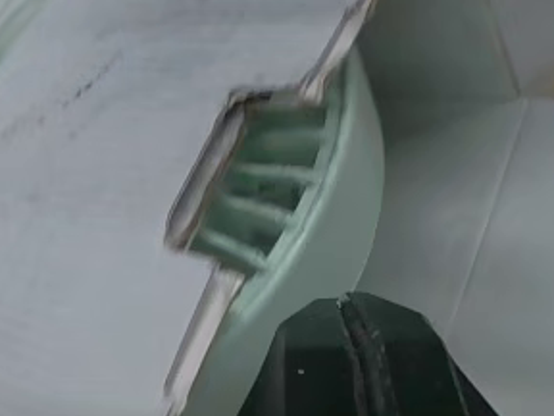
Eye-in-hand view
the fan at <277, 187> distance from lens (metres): 0.131
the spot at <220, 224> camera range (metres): 0.127
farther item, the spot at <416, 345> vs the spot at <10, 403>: spot at <10, 403>
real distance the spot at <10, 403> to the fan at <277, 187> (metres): 0.055
